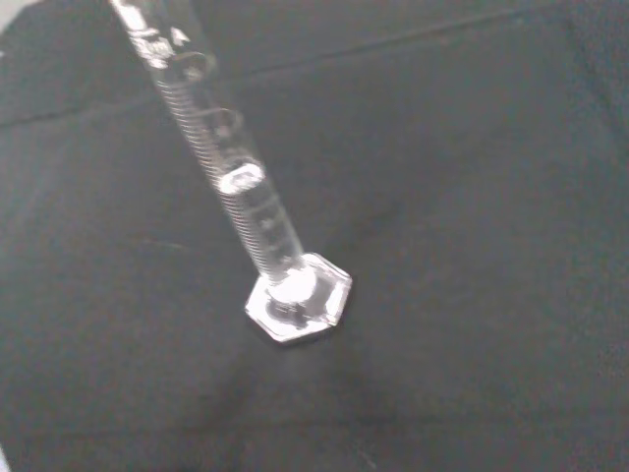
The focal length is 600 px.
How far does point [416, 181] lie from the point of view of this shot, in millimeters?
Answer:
roughly 391 mm
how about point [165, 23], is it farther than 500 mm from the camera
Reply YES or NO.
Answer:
NO
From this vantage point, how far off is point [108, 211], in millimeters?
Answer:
roughly 464 mm
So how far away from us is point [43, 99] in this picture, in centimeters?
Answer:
roughly 63.4 cm
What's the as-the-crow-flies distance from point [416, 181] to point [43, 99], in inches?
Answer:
roughly 17.3 in
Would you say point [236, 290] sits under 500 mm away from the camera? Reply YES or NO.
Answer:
YES
